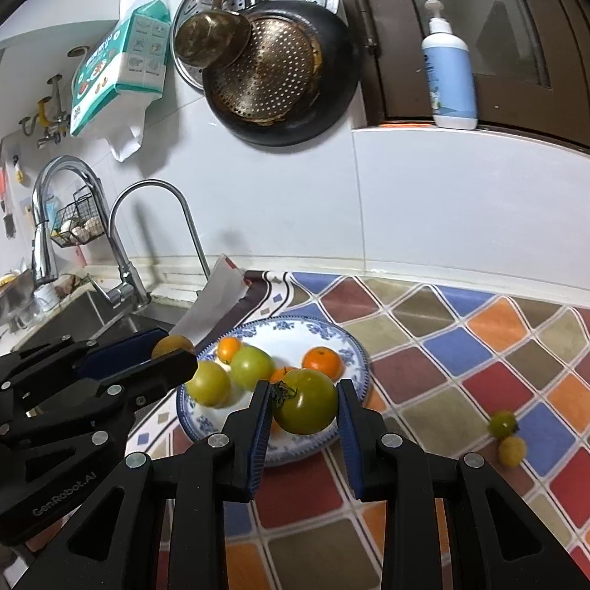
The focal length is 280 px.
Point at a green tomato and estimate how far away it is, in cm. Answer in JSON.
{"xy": [307, 402], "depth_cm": 10.2}
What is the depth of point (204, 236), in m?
0.50
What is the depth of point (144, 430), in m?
0.26
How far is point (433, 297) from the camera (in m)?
0.34
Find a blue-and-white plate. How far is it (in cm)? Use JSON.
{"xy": [352, 347], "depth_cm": 31.6}
